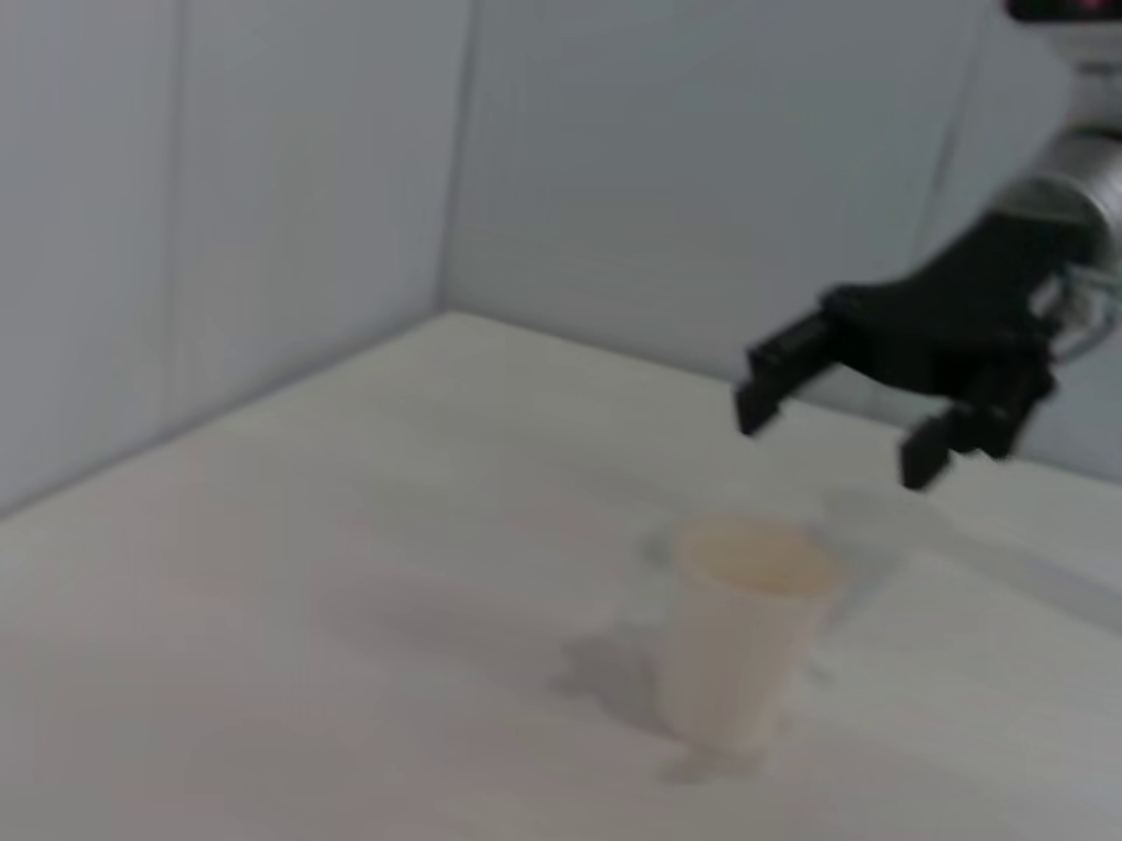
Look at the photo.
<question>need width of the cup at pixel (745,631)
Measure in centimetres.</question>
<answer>5.9 cm</answer>
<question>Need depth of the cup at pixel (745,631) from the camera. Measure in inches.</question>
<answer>16.4 in</answer>
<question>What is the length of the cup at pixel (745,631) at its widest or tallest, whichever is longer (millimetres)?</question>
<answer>102 mm</answer>
